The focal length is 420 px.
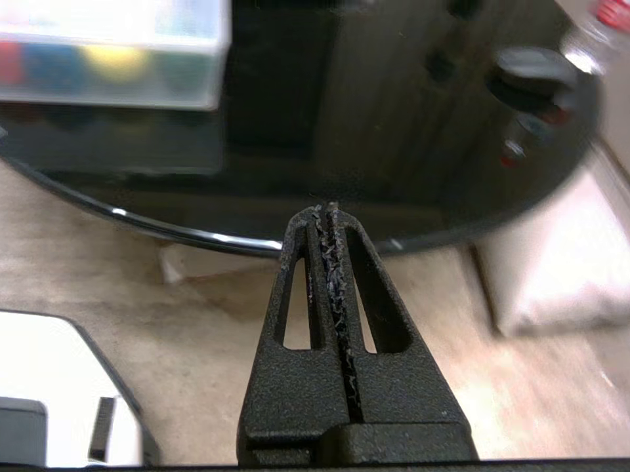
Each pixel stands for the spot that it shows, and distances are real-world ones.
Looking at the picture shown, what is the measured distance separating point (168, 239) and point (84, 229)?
53.3 cm

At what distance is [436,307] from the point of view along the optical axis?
83.8 cm

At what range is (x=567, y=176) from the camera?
18.71 inches

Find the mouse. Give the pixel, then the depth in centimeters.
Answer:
[533, 66], 53.8 centimeters

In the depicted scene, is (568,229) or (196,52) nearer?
(196,52)

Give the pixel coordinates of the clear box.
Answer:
(77, 52)

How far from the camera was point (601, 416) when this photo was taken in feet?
2.56

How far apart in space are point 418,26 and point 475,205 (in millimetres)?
316

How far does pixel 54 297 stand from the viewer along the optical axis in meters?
0.69

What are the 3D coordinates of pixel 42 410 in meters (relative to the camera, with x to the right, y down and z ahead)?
(-0.280, 0.179, 0.409)

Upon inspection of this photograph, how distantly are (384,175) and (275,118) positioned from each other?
5.07 inches

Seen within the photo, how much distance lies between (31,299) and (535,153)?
2.571 feet

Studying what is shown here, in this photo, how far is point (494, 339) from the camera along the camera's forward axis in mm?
823

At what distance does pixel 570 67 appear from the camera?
0.54 m

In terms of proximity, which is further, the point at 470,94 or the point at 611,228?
the point at 611,228

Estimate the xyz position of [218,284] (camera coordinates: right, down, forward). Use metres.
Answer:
(-0.180, 0.089, 0.769)

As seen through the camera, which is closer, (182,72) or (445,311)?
(182,72)

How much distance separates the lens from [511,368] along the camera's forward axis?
79.7cm

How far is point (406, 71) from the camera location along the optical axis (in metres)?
0.54
